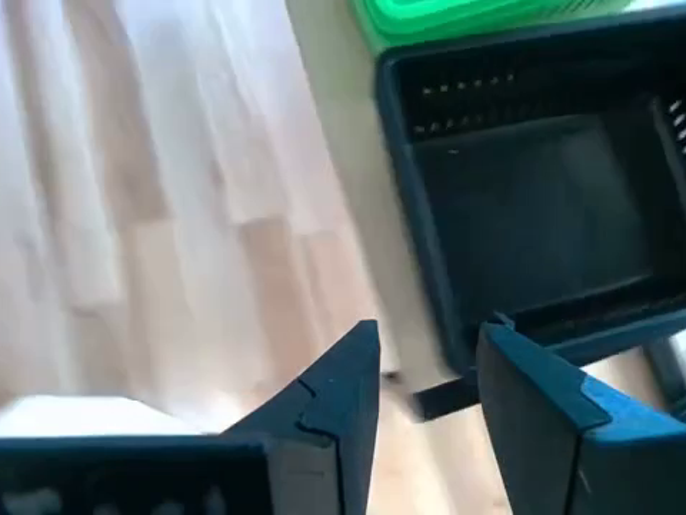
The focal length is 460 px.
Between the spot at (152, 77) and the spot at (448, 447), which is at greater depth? spot at (152, 77)
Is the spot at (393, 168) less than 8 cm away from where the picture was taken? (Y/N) N
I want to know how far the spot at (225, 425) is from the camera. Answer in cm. 33.5
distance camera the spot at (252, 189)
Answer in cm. 37.0
